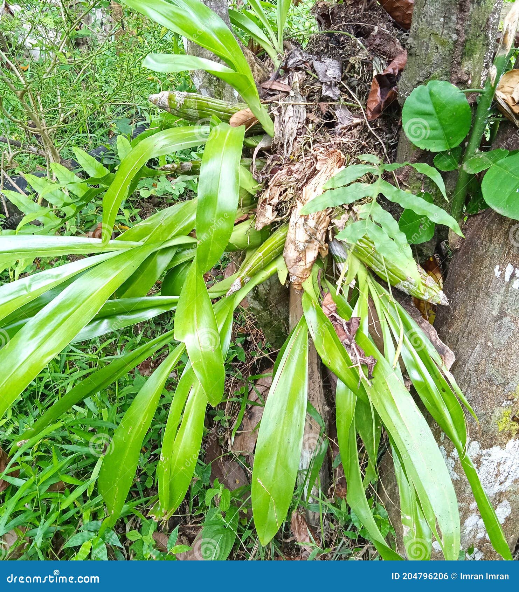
Prompt: distance from camera to the green stem at pixel [476, 135]?
[A] 51 in [B] 27 in
Response: B

Prompt: The dead fallen leaf at pixel [310, 223] is how far from the camera?
[A] 28 in [B] 15 in
Response: A

Prompt: Can you tell how far the long strap-shaped leaf at pixel [443, 413] is from the camera?
[A] 8 in [B] 25 in [C] 14 in [D] 4 in
Response: B

Prompt: I want the one farther from the camera, the surface at [439, 393] or the surface at [152, 304].
[A] the surface at [152, 304] [B] the surface at [439, 393]
Response: A

Prompt: Measure how much further back the surface at [128, 314] is relative to the surface at [516, 163].
[A] 3 in [B] 5 in
Response: B

Prompt: Report the point-to-point distance between the surface at [516, 163] and the long strap-shaped leaf at pixel [443, 413].
[A] 1 in [B] 3 in [C] 11 in [D] 6 in
Response: C

Prompt: How far do you reckon the surface at [128, 314] is from the green stem at pixel [476, 135]?
[A] 41 in [B] 90 in [C] 9 in [D] 19 in
Response: D

